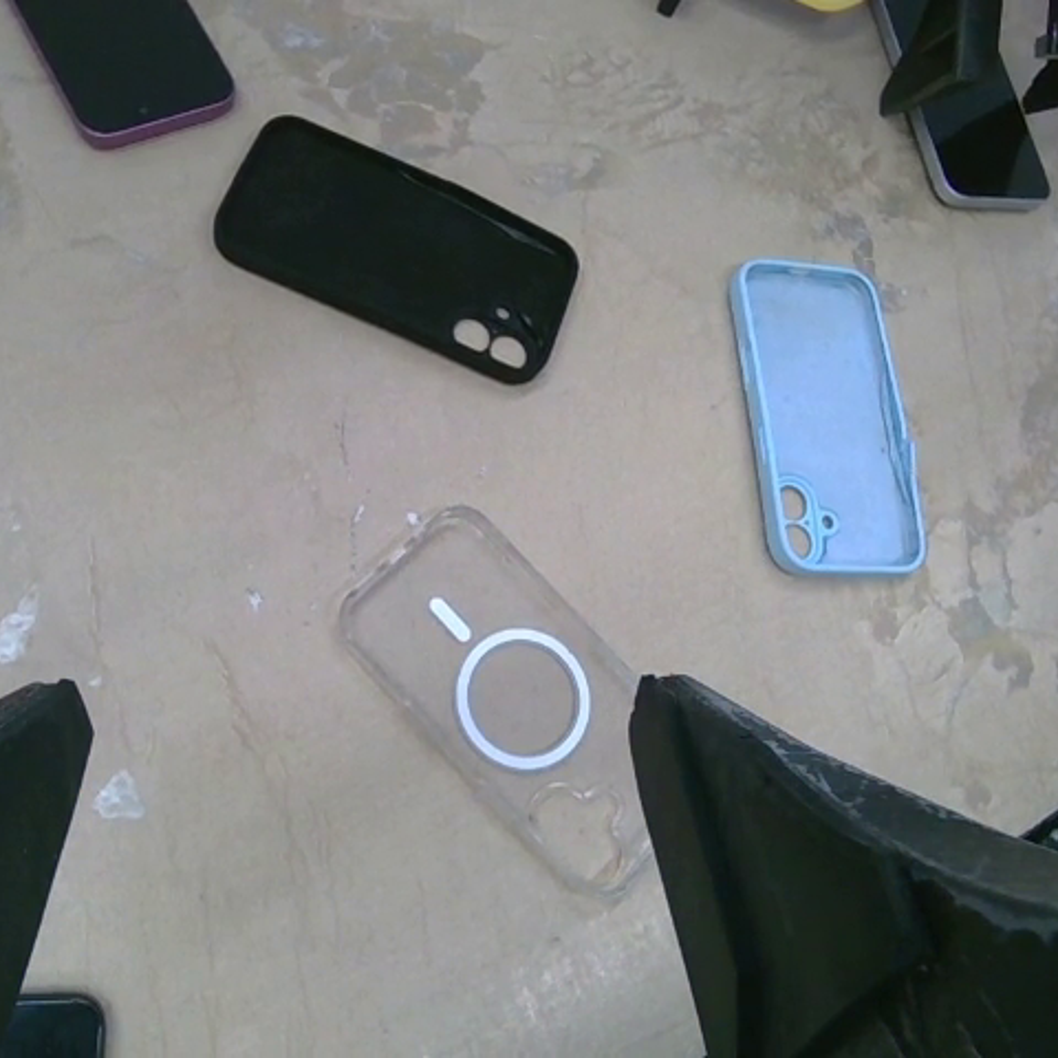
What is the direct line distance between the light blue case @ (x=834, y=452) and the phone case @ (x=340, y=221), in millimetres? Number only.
245

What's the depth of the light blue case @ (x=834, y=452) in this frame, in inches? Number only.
17.0

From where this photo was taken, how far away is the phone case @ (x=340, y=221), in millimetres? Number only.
405

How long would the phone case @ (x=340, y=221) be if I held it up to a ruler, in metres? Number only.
0.152

